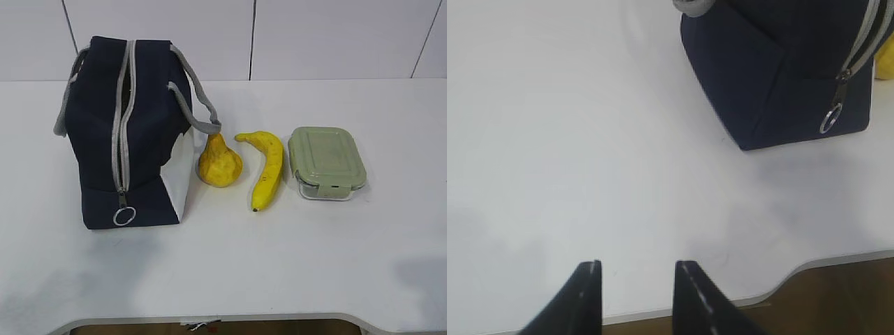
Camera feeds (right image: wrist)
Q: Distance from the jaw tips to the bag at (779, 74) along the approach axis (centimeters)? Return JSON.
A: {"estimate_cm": 25.3}
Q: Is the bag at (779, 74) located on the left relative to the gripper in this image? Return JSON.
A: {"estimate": false}
